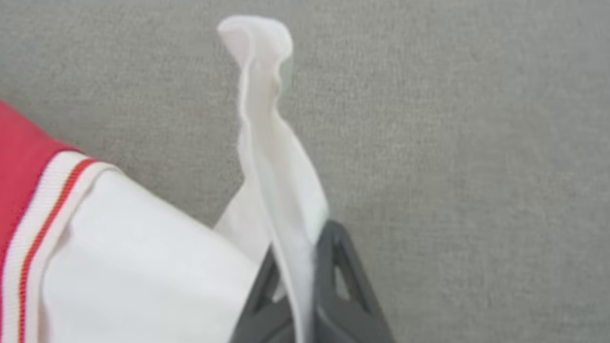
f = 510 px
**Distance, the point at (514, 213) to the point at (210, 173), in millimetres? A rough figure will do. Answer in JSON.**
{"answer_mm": 138}

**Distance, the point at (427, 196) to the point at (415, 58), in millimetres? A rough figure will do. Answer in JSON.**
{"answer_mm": 90}

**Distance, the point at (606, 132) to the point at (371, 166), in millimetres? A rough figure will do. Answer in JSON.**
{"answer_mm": 119}

